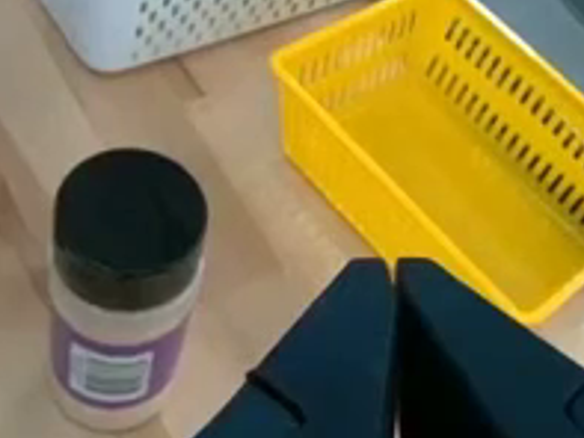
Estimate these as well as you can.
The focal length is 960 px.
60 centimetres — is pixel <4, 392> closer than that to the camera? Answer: yes
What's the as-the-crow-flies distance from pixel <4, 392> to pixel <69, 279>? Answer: Looks like 9.6 centimetres.
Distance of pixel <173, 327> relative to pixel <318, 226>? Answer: Around 13.1 centimetres.
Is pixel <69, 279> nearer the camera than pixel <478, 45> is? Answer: yes
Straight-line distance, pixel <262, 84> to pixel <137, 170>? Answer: ~18.5 centimetres
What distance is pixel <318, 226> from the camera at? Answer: 42.3 centimetres from the camera.
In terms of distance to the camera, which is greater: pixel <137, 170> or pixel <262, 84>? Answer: Pixel <262, 84> sits farther back.
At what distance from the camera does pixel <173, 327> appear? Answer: Looks like 30.6 centimetres.
